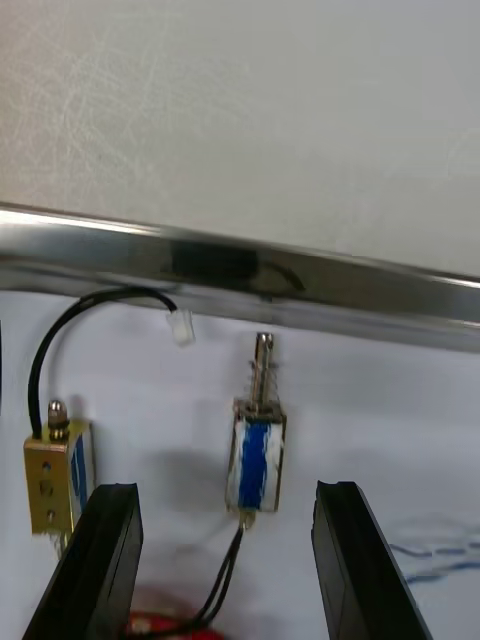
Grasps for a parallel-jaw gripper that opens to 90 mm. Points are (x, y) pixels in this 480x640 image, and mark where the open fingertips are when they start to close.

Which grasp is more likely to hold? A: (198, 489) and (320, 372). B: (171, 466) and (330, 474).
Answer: B

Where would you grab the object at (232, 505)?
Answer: [[193, 453], [313, 461]]

